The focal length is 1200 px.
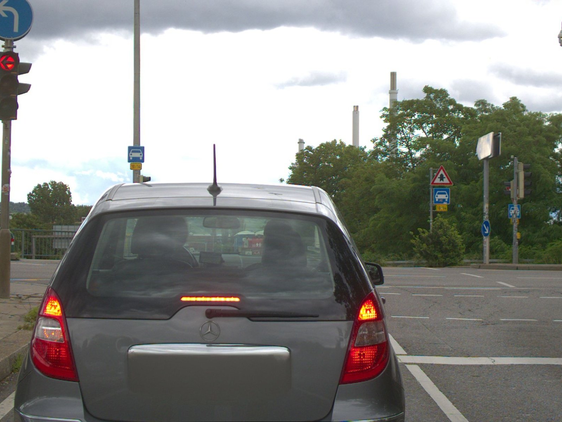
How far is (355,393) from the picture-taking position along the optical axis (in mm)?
5134

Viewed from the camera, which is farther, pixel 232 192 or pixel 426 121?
pixel 426 121

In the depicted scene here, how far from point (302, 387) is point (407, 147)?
7076cm

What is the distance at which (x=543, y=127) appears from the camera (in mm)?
57294

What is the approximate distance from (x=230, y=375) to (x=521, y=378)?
580cm

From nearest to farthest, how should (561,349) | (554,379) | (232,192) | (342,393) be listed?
(342,393) → (232,192) → (554,379) → (561,349)

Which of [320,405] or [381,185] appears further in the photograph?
[381,185]

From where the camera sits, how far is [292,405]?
5.06 metres

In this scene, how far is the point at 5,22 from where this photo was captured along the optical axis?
15.3 meters

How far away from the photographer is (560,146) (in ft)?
187

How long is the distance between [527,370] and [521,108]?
51.8 metres

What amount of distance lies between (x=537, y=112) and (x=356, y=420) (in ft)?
190

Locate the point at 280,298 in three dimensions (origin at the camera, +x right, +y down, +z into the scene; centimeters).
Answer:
(0, 38, 530)

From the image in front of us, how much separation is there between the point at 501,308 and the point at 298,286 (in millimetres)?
12702

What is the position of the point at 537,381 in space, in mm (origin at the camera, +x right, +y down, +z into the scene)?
(2186, 1442, 10251)

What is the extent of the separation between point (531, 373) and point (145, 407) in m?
6.40

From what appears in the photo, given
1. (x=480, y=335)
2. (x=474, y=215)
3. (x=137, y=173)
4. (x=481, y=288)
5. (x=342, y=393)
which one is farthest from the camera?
(x=474, y=215)

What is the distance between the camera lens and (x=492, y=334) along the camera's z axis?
13950 mm

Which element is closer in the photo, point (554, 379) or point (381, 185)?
point (554, 379)

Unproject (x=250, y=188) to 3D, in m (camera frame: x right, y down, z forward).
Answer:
(-0.15, -0.11, 6.06)

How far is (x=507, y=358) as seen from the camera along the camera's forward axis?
11748 mm

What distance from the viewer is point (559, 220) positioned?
6127cm

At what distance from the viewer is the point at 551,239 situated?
5214 cm
